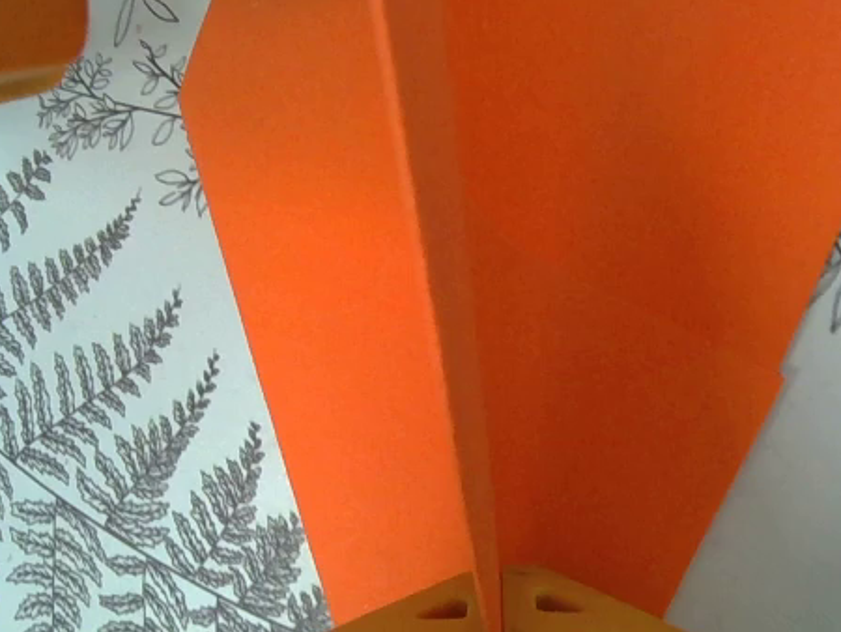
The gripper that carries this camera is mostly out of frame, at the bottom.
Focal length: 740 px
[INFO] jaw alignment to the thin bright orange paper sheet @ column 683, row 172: Right: 21 mm and up: 51 mm.
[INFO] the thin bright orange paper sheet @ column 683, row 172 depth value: 87 mm.
